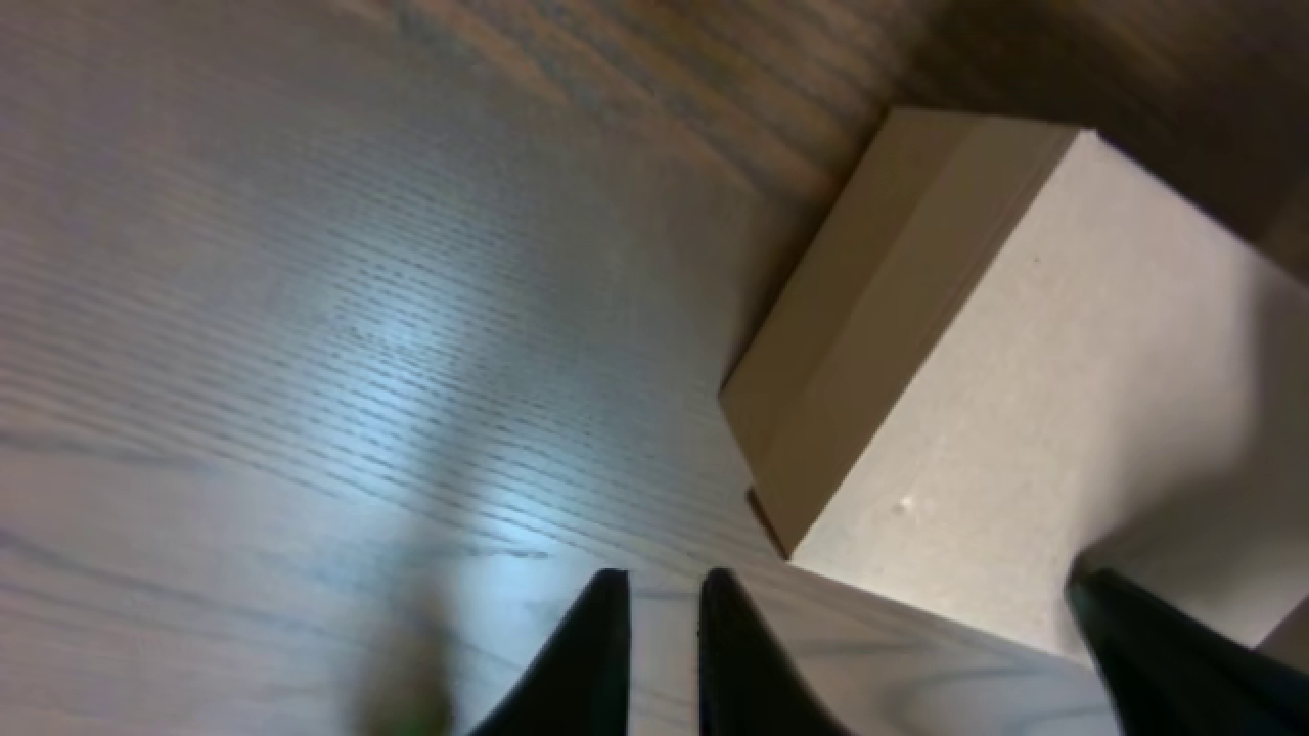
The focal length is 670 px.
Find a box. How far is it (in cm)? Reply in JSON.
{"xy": [1015, 391], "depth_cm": 17.9}
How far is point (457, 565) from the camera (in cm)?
29.8
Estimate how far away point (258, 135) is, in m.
0.218
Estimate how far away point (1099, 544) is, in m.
0.206
